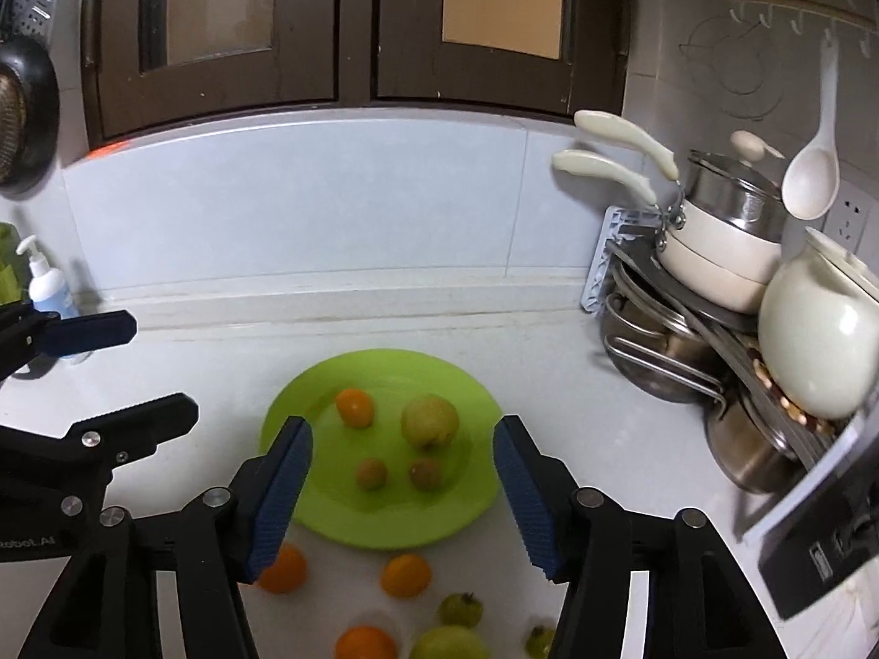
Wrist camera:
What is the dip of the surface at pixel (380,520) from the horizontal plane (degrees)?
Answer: ~18°
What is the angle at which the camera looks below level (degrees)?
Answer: ~37°
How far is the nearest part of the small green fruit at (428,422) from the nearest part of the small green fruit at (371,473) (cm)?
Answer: ~3.1 centimetres
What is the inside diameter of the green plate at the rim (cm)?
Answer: ~19.8 centimetres
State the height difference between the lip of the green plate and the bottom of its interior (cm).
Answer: ~1.6 centimetres
